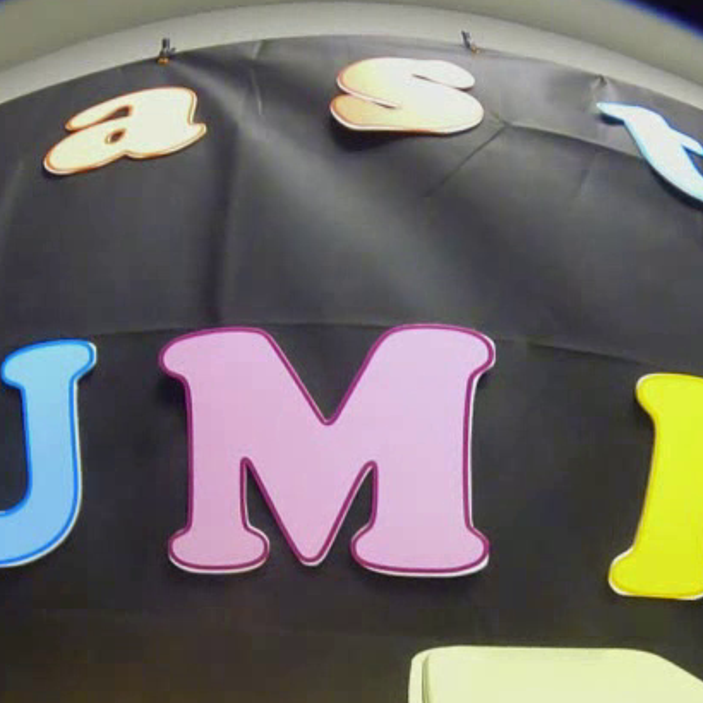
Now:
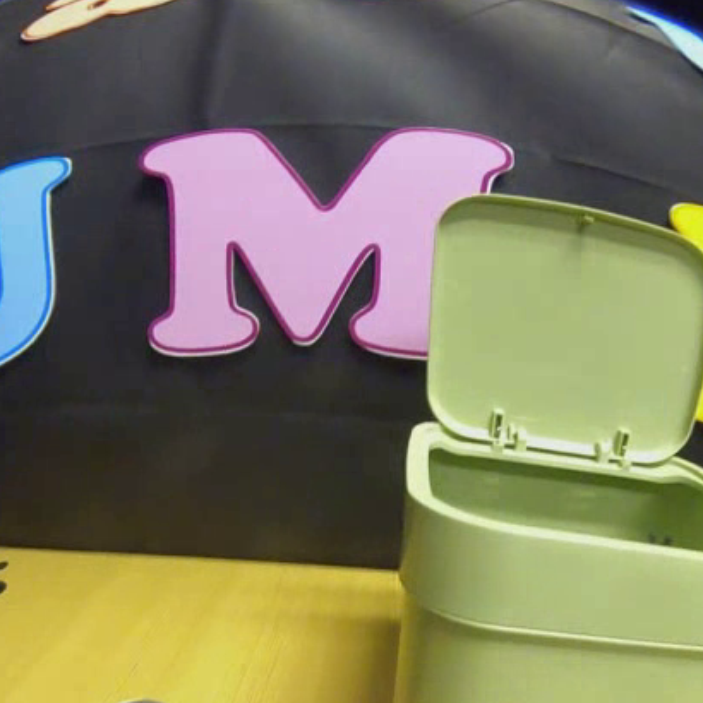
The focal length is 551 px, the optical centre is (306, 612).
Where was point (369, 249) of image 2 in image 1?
[368, 466]
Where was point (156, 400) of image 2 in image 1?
[174, 611]
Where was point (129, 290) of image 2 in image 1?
[150, 497]
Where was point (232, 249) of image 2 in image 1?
[244, 465]
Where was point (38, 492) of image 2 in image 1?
[57, 684]
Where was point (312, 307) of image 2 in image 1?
[317, 527]
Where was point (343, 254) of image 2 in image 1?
[344, 472]
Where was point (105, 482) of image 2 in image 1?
[123, 681]
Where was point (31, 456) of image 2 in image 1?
[53, 650]
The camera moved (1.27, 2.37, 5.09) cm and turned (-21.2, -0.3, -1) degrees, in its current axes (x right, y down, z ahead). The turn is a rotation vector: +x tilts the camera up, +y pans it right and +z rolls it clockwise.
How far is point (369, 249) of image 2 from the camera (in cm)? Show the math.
In image 1: (368, 466)
Lens distortion: too large to triangulate
Depth by eye: about 40.9 cm
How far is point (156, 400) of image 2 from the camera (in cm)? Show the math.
In image 1: (174, 611)
Lens distortion: too large to triangulate
Depth by eye: about 55.9 cm
